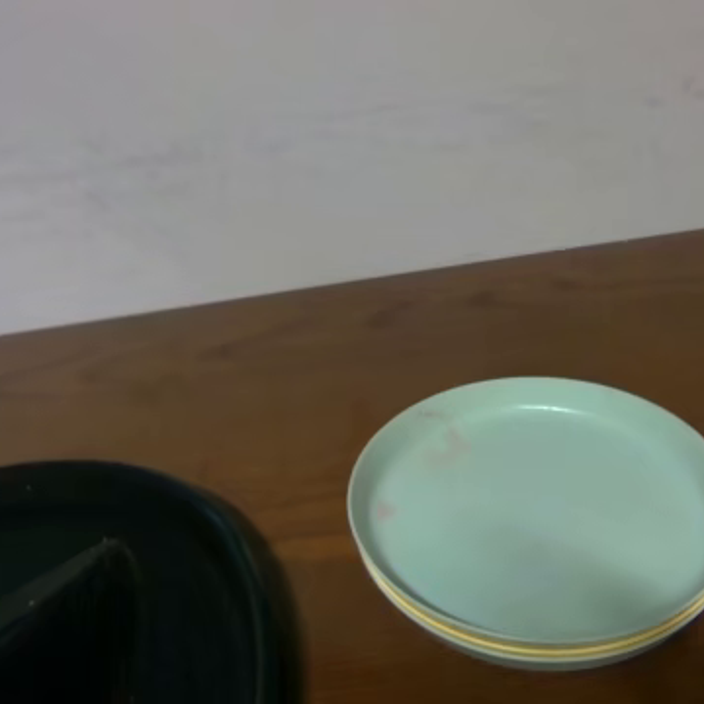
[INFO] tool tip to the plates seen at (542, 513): 246 mm
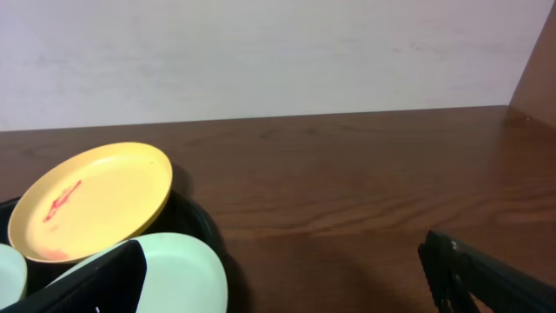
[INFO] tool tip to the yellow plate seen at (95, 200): 350 mm
